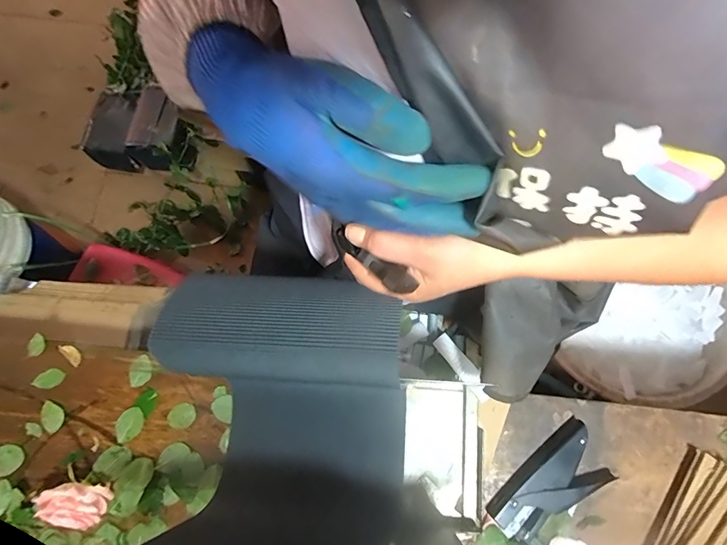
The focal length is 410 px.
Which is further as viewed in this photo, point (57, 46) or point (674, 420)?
point (57, 46)

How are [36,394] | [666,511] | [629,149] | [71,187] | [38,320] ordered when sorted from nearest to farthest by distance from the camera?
[629,149] < [666,511] < [36,394] < [38,320] < [71,187]

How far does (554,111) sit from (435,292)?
168 millimetres

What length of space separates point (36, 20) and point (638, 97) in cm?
215.8

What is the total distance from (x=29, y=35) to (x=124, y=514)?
191.1 centimetres

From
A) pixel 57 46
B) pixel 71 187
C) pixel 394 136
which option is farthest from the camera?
pixel 57 46

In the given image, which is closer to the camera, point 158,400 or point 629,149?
point 629,149

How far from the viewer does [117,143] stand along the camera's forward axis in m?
1.365

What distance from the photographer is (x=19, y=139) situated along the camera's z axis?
1.486 metres

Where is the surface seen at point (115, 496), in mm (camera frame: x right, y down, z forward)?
(-285, 259, 477)

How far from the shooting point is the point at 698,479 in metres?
0.462

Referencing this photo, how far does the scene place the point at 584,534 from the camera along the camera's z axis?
46.1cm

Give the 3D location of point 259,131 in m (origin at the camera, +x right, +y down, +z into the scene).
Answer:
(-0.059, -0.081, 0.238)

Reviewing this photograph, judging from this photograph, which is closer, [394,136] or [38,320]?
[394,136]

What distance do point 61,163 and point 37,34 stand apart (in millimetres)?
549

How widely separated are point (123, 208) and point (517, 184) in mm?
1488

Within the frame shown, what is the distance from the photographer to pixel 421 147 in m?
0.217

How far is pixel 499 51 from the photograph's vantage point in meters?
0.185

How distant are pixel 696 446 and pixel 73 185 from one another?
1778mm

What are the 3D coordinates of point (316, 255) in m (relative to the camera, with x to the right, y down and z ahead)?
(-0.055, -0.020, 0.483)

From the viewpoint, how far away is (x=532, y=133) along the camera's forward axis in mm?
202

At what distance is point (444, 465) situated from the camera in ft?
1.538

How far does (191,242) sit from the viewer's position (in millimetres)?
1410
